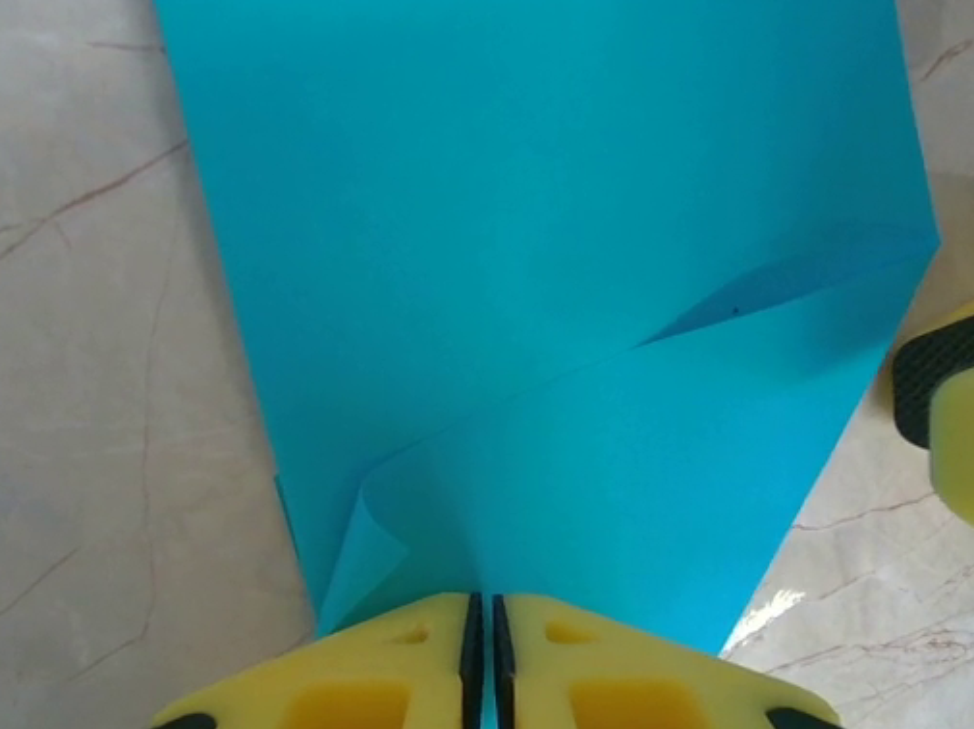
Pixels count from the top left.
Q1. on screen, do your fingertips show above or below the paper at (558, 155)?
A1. below

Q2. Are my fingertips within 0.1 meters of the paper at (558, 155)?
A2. yes

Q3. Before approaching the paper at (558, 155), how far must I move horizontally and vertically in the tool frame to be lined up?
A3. 0.008 meters to the right, 0.053 meters up

